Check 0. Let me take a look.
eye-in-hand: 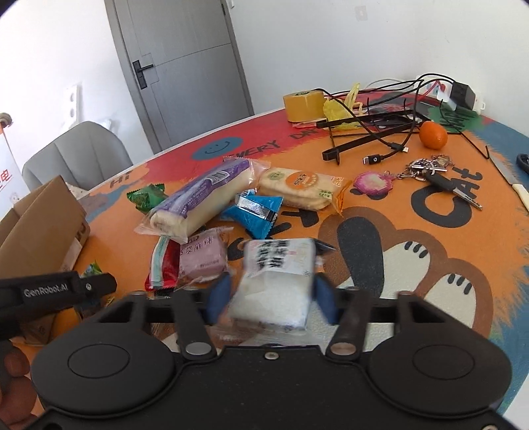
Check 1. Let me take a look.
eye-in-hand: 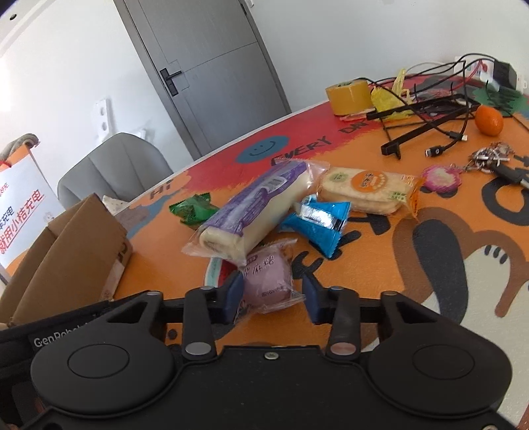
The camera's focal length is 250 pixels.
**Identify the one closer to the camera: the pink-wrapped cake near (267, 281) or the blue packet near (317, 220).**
The pink-wrapped cake is in front.

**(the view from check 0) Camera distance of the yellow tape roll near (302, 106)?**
Approximately 41.5 cm.

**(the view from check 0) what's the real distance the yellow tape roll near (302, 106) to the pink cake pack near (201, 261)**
That's roughly 35.4 cm.

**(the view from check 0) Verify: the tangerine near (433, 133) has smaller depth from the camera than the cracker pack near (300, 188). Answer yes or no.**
No

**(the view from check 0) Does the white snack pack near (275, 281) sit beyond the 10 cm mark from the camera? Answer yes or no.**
Yes

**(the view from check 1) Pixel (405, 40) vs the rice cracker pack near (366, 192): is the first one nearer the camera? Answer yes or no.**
No

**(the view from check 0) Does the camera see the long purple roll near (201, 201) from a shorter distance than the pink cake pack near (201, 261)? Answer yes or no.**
No

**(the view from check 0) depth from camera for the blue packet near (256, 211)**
Its depth is about 21.1 cm.

